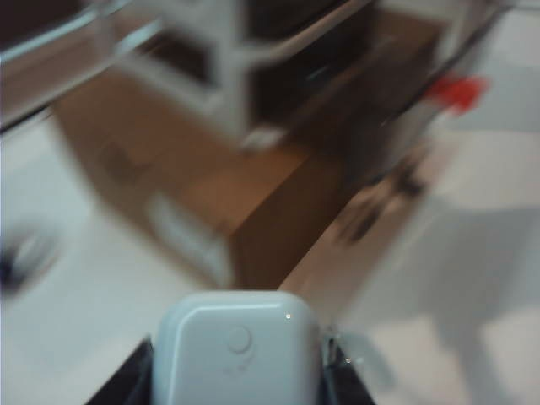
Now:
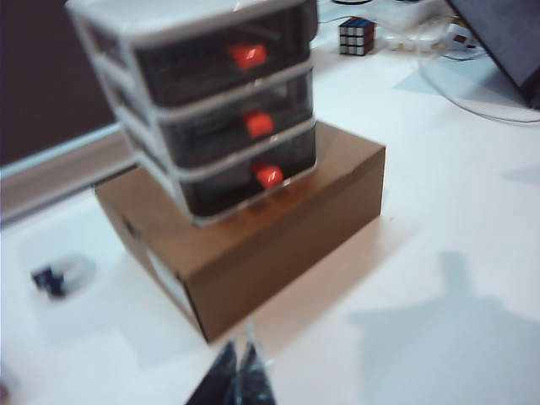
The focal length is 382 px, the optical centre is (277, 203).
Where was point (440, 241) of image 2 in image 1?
[504, 146]
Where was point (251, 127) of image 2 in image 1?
out of view
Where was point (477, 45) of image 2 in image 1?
out of view
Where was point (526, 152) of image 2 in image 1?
out of view
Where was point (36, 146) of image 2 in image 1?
out of view
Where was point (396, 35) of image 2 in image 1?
out of view
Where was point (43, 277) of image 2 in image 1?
out of view
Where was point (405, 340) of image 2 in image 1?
[503, 264]
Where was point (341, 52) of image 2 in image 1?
out of view
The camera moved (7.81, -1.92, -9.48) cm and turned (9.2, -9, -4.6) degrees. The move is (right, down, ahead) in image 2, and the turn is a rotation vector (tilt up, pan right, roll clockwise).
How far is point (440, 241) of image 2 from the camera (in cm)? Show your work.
In image 1: (504, 146)
Lens distortion: small
Corrected for the turn = (504, 146) rotated by (-9.2, 9, 4.6) degrees = (594, 228)
Parallax in x = 594 - 440 = 154 px
Pixels from centre = 594 - 277 = 317 px
Depth = (focal length · move right - pixels from centre · move ahead) / parallax = (382 · 7.81 - 317 · (-9.48)) / 154 = (2983.42 - (-3005.16)) / 154 = 5988.58 / 154 = 38.9 cm
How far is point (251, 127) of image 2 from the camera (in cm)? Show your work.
In image 1: out of view, so can't triangulate
Depth by eye ≈ 29.0 cm
